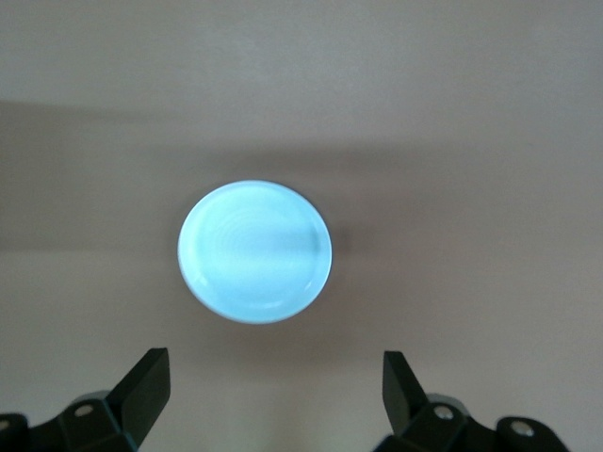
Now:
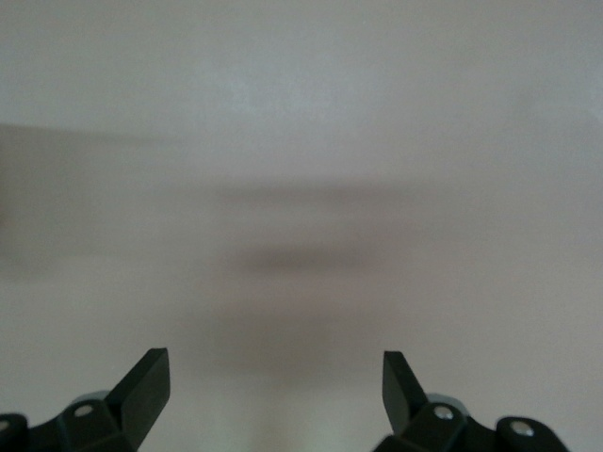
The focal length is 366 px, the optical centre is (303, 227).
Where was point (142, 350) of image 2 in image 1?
[142, 348]
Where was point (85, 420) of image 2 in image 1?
on the gripper
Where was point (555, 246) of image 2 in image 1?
out of view
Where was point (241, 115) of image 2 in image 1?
[251, 83]
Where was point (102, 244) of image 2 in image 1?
[93, 233]
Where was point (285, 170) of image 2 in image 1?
[303, 151]
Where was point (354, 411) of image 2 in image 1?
[373, 415]
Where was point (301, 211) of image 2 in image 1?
[321, 199]
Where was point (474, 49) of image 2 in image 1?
out of view
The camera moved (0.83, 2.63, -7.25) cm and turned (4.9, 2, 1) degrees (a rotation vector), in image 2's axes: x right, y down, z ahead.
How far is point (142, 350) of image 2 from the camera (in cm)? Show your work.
Match in image 1: (142, 348)
Lens distortion: small
With the camera's turn undone = (142, 348) rotated by (-4.9, -2, -1) degrees = (123, 389)
Parallax in y = 389 - 350 = 39 px
Pixels from centre = 389 - 227 = 162 px
Depth = (focal length * move down - pixels from centre * move ahead) / parallax = (366 * 2.63 - 162 * (-7.25)) / 39 = (962.58 - (-1174.5)) / 39 = 2137.08 / 39 = 54.8 cm
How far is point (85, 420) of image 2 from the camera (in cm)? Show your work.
Match in image 1: it moves with the camera, so can't triangulate
Depth ~ 10.2 cm
